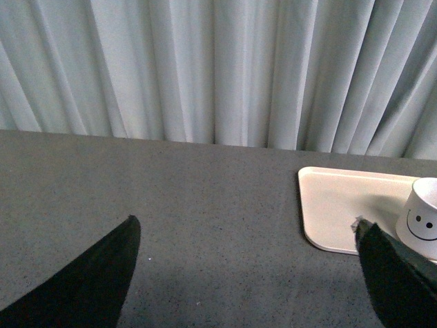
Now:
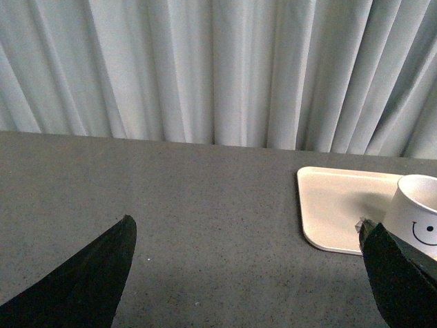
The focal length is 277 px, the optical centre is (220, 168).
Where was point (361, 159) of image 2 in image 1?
[362, 160]
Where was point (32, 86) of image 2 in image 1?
[33, 85]
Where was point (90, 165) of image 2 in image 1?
[91, 164]
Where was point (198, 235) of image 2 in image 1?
[199, 235]
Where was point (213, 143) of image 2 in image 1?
[214, 142]
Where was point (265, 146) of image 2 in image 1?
[266, 145]
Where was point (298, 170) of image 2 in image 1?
[299, 170]
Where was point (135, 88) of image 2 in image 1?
[136, 87]
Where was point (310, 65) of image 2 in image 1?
[311, 66]
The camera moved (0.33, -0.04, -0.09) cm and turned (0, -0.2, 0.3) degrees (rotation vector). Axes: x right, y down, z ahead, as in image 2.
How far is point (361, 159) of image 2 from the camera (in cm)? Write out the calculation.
In image 1: (362, 160)
Lens distortion: small
Without the rotation = (362, 160) rotated by (0, 0.2, -0.3) degrees = (363, 159)
Disparity in x = 363 - 361 = 2 px, too small to triangulate
Depth by eye ~ 64.4 cm
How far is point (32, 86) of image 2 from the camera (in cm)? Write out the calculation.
In image 1: (33, 85)
Lens distortion: small
Without the rotation = (33, 85) rotated by (0, 0.2, -0.3) degrees = (34, 86)
Disparity in x = 34 - 32 = 2 px, too small to triangulate
Depth by eye ~ 67.8 cm
